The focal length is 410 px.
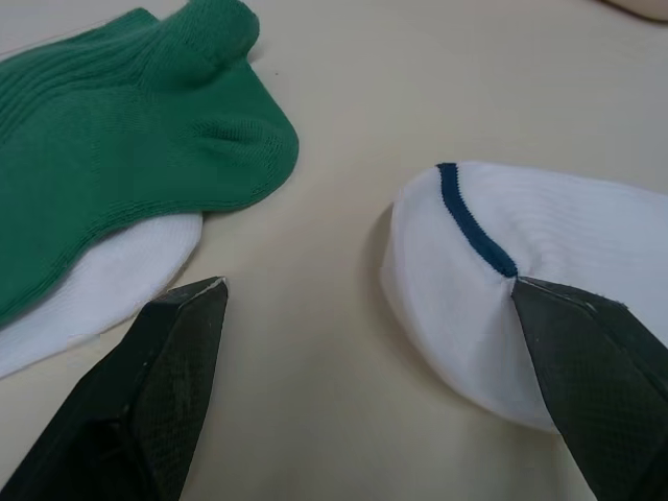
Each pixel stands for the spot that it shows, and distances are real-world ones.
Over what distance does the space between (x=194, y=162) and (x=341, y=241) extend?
4.7 centimetres

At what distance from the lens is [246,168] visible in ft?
0.394

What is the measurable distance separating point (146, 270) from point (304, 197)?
0.157 feet

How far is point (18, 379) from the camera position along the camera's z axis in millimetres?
88

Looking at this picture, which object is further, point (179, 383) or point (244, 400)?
point (244, 400)

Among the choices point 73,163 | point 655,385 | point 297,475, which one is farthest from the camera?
point 73,163

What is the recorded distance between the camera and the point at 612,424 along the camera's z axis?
0.065m

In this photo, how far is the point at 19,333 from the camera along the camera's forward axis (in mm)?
89

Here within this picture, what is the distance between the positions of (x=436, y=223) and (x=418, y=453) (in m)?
0.057

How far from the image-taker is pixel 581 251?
0.117m

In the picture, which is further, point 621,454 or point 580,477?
point 580,477

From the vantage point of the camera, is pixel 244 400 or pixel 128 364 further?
pixel 244 400

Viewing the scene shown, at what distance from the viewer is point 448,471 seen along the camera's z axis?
3.40 inches

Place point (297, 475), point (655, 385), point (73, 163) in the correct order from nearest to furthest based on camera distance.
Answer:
point (655, 385), point (297, 475), point (73, 163)

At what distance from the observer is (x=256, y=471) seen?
0.083m

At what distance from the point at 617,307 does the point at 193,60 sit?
12.5 centimetres

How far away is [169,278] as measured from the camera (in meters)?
0.104

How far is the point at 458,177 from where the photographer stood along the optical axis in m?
0.117

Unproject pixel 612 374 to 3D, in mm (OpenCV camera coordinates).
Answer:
(45, 20, 65)

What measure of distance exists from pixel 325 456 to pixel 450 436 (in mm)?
28

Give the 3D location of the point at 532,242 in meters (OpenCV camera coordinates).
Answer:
(0.055, -0.002, 0.110)

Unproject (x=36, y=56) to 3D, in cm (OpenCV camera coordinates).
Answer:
(-8.0, -5.3, 11.4)

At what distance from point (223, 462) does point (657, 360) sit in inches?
3.05
